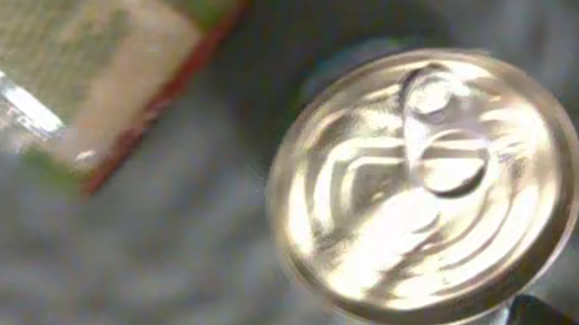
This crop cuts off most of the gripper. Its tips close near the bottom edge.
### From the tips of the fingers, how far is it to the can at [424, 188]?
5.8 cm

